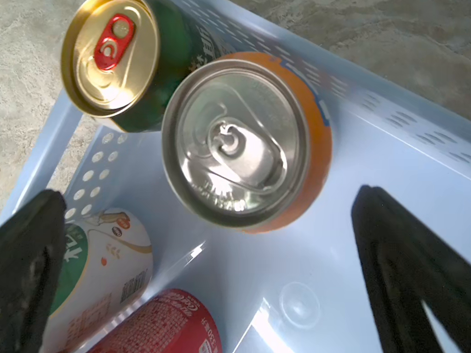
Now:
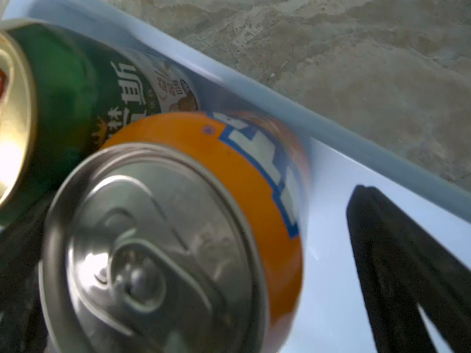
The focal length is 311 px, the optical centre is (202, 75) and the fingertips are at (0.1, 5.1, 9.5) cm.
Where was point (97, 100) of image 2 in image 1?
[191, 48]
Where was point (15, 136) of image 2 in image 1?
[143, 62]
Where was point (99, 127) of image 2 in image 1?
[192, 65]
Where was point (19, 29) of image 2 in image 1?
out of view
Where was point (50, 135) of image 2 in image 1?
[165, 63]
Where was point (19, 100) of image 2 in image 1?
[147, 39]
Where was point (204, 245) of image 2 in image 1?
[270, 122]
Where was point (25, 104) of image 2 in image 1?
[153, 40]
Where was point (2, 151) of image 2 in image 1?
[132, 72]
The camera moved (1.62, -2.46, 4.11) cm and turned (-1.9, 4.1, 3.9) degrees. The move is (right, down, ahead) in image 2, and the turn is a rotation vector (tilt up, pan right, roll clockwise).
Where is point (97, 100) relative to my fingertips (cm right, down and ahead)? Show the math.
In image 1: (191, 48)
Lens distortion: small
Without the rotation = (191, 48) rotated by (1.9, -4.1, -3.9) degrees = (166, 39)
Shift in x = 166 − 97 = 69 px
Pixels from centre = 166 − 202 = -36 px
Depth = (focal length × move right − pixels from centre × move ahead) ÷ shift = (311 × 1.62 − (-36) × 4.11) ÷ 69 = (503.82 − (-147.96)) ÷ 69 = 651.78 ÷ 69 = 9.4 cm
Right of the camera = (x − centre x) × depth ÷ focal length = (97 − 202) × 9.4 ÷ 311 = -3.2 cm
Down from the camera = (y − centre y) × depth ÷ focal length = (100 − 75) × 9.4 ÷ 311 = 0.8 cm
From the fingertips = (right, down, depth) − fingertips = (-3.2, 0.8, 9.4) − (0.1, 5.1, 9.5) = (-3.3, -4.3, -0.1) cm
Would closing now pinch that exact spot? no
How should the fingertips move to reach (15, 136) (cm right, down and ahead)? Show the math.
In image 1: (143, 62)
Lens distortion: small
Without the rotation = (143, 62) rotated by (1.9, -4.1, -3.9) degrees = (118, 56)
Shift in x = 118 − 15 = 103 px
Pixels from centre = 118 − 202 = -84 px
Depth = (focal length × move right − pixels from centre × move ahead) ÷ shift = (311 × 1.62 − (-84) × 4.11) ÷ 103 = (503.82 − (-345.24)) ÷ 103 = 849.06 ÷ 103 = 8.2 cm
Right of the camera = (x − centre x) × depth ÷ focal length = (15 − 202) × 8.2 ÷ 311 = -4.9 cm
Down from the camera = (y − centre y) × depth ÷ focal length = (136 − 75) × 8.2 ÷ 311 = 1.6 cm
From the fingertips = (right, down, depth) − fingertips = (-4.9, 1.6, 8.2) − (0.1, 5.1, 9.5) = (-5.0, -3.5, -1.3) cm
Would closing now pinch that exact spot? no
